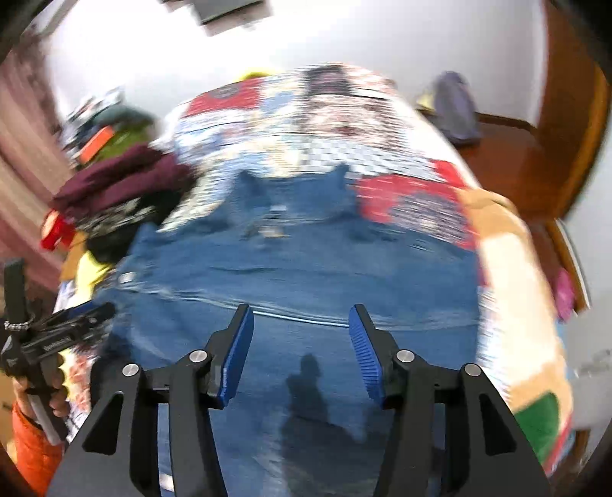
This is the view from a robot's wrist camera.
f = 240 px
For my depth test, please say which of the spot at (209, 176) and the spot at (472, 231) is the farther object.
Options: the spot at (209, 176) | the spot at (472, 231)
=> the spot at (209, 176)
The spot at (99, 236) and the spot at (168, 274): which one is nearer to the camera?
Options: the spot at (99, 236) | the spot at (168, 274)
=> the spot at (168, 274)
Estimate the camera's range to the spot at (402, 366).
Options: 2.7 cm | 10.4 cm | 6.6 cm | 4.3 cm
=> 6.6 cm
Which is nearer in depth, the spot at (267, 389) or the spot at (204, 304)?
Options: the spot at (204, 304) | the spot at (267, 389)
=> the spot at (267, 389)
